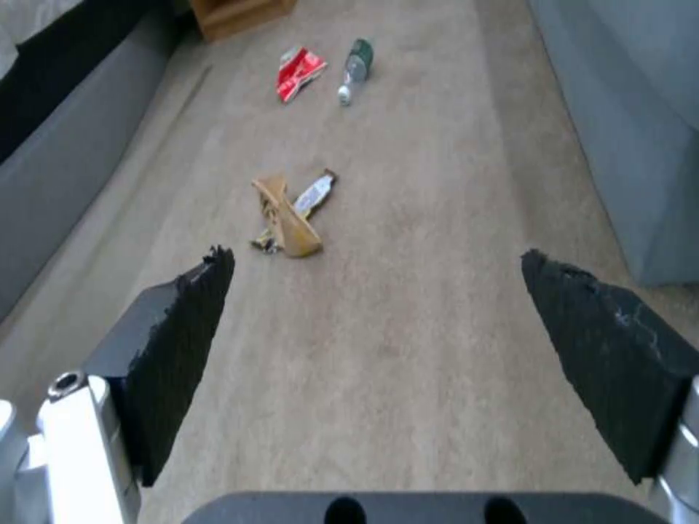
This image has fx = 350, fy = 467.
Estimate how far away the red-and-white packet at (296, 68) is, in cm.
102.8
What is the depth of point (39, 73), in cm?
95.0
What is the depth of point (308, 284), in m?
0.618
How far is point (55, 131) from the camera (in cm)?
95.0
